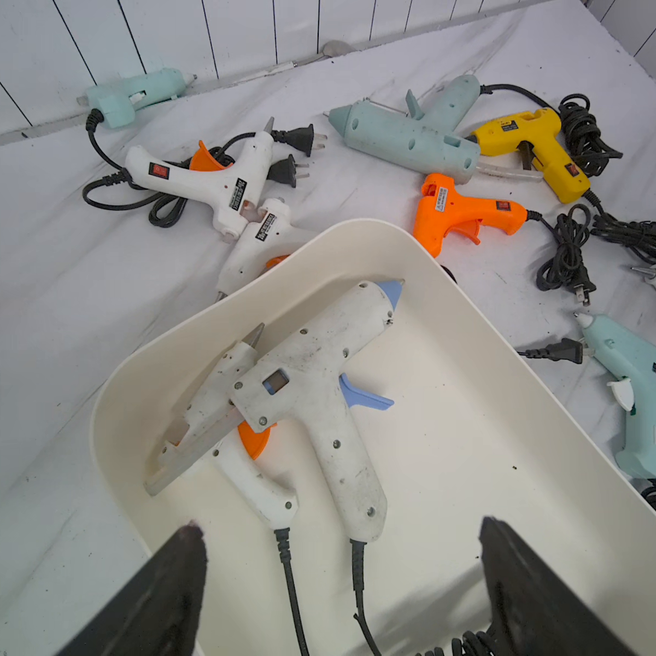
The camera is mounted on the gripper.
<question>In this picture, how far from the camera is the large teal gun at pixel <652, 376>?
1: 0.186 m
2: 0.321 m</question>
<answer>2</answer>
<question>If the gripper moves 0.45 m in the direction it points, is it still short of the orange gun at pixel <449, 212>, or not?
1: Yes
2: No</question>
<answer>2</answer>
<question>Work out how far left or right the orange gun at pixel <449, 212> is from the claw.
1: right by 0.115 m
2: left by 0.115 m</question>
<answer>1</answer>
<question>In the end effector's frame, where vertically is the orange gun at pixel <449, 212> compared with the gripper's line of pointing?
1: down by 0.021 m
2: up by 0.021 m</question>
<answer>2</answer>
<question>How far do I need to slide sideways to line up with the large teal gun at pixel <652, 376>?
1: right by 0.281 m
2: left by 0.281 m</question>
<answer>1</answer>
